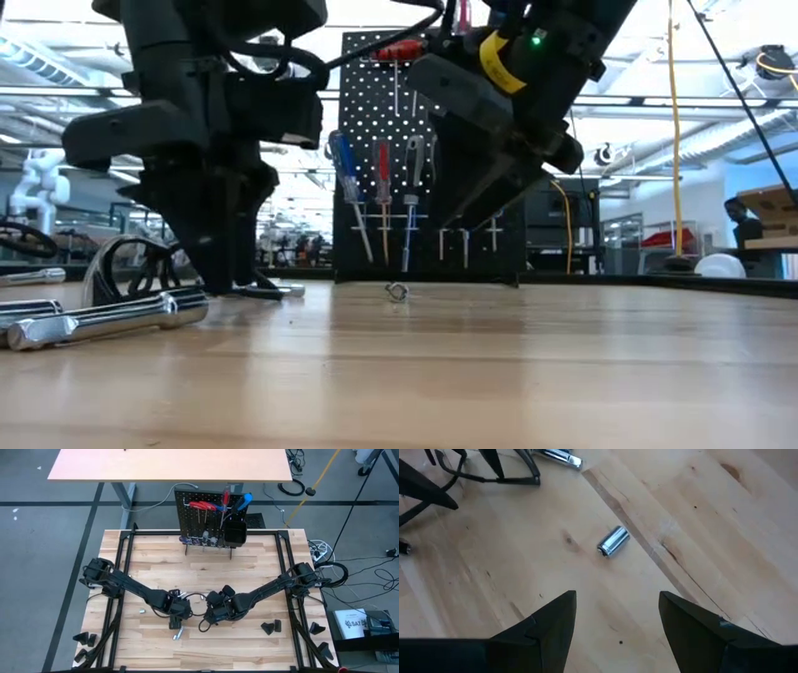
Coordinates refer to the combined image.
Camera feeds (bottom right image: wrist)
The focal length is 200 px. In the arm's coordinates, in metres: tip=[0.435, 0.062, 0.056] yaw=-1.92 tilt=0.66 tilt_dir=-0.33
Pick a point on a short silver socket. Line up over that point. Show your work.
Short silver socket: at (612, 542)
Where the gripper would land: (613, 605)
Gap right in the image ≈ 0.000 m
Gap up in the image ≈ 0.051 m
Image right, in the arm's axes = (cos(yaw), sin(yaw)) = (cos(-1.92), sin(-1.92)) = (-0.342, -0.940)
Image up, in the arm's axes = (-sin(yaw), cos(yaw)) = (0.940, -0.342)
Move = gap right · image right + gap up · image up = 0.000 · (-0.342, -0.940) + 0.051 · (0.940, -0.342) = (0.048, -0.017) m
Target = tip + move = (0.435, 0.062) + (0.048, -0.017) = (0.483, 0.045) m
Distance to move = √(0.048² + (-0.017)²) = 0.051 m
Already lined up (within 0.02 m)? 0.051 ≥ 0.02, so no
